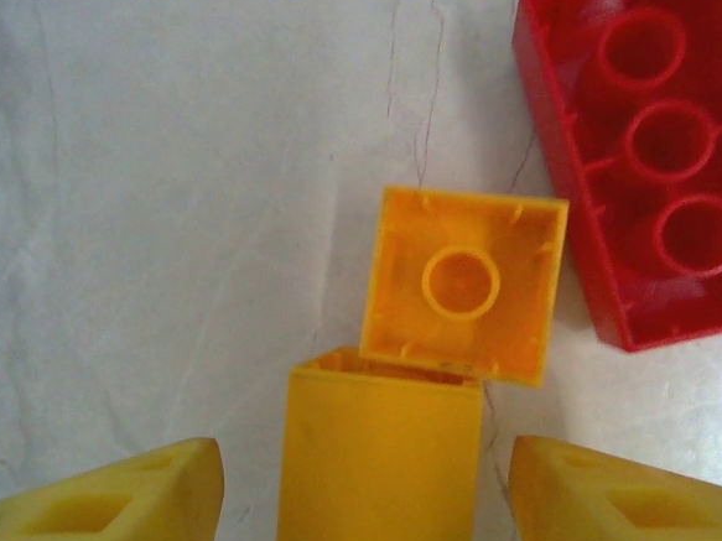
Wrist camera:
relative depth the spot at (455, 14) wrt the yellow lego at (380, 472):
3 cm
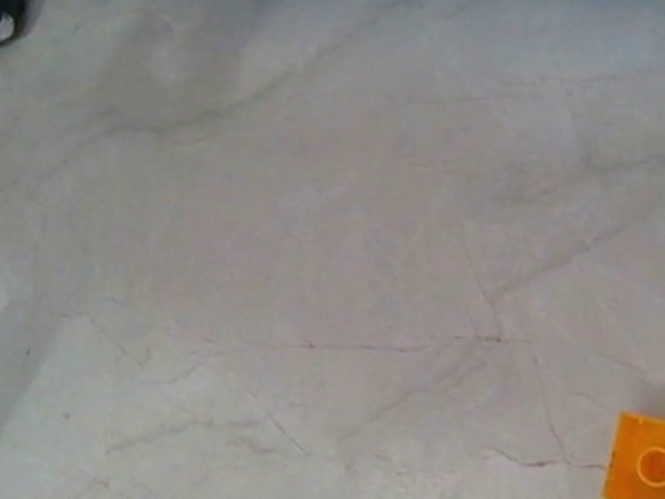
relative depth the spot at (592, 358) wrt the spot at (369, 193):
-9 cm
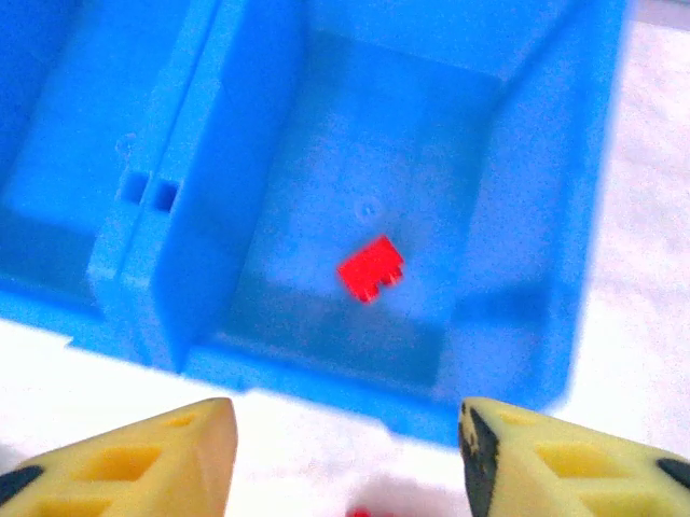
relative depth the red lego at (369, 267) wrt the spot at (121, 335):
6 cm
